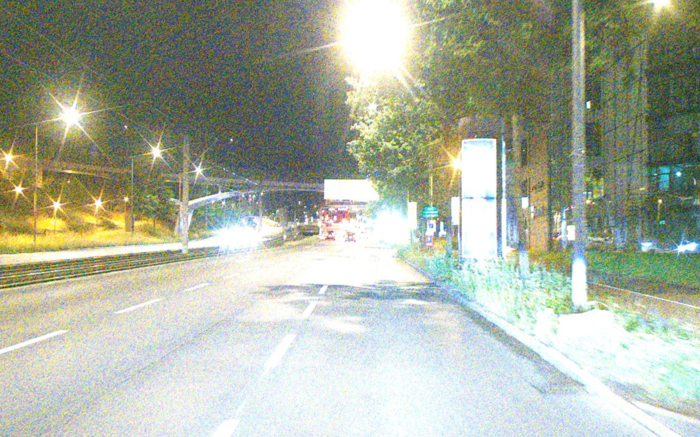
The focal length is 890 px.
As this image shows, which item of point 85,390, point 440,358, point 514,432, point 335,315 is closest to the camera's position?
point 514,432

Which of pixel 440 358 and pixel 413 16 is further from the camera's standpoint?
pixel 413 16

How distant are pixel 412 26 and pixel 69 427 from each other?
13.4 meters

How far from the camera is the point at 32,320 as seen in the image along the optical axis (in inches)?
551

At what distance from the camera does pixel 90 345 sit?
11.3 metres

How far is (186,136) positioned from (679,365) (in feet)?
164

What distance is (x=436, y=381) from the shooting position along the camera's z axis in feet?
29.6

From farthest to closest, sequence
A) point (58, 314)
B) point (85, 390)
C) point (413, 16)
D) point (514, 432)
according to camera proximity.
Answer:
point (413, 16) > point (58, 314) > point (85, 390) > point (514, 432)

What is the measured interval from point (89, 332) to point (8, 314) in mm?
2811

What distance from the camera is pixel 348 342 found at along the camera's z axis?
12012 mm

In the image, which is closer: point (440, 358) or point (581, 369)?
point (581, 369)

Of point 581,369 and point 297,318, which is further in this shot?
point 297,318

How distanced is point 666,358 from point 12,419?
604 centimetres

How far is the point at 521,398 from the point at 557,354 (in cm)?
259

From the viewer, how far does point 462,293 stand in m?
20.9

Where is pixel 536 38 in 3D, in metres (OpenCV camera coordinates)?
(3.97, -3.65, 18.69)

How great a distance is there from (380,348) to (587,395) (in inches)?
144

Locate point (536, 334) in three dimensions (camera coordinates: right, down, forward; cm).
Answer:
(263, 156, 1241)

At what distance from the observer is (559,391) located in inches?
333

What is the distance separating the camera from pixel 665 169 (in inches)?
2581

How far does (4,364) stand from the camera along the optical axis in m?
9.67

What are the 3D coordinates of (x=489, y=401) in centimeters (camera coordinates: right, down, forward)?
(126, 158, 797)

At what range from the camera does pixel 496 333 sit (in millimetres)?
13480
